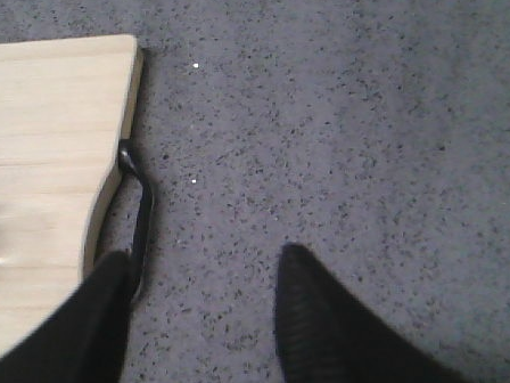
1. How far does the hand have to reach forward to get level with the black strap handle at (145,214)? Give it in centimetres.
15.5 centimetres
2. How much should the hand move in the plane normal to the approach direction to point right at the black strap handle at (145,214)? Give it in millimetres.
left: 31 millimetres / down: 67 millimetres
